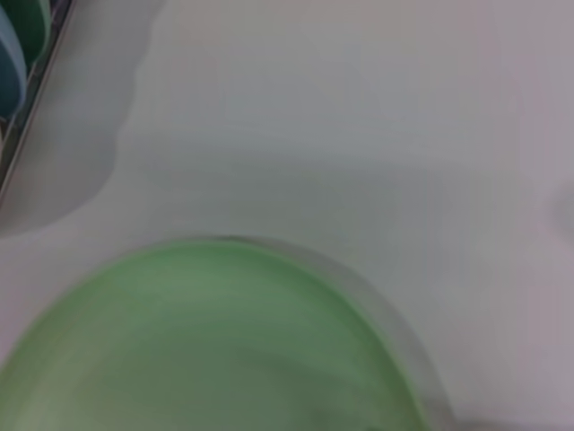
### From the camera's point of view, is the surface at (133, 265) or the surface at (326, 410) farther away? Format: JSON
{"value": "surface at (133, 265)"}

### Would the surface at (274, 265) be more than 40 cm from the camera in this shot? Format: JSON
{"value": false}

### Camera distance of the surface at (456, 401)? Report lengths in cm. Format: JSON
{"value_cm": 21.0}

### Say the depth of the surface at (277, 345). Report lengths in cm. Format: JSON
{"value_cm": 23.3}

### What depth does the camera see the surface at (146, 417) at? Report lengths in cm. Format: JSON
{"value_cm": 23.8}

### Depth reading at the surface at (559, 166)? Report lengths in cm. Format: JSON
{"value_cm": 23.3}

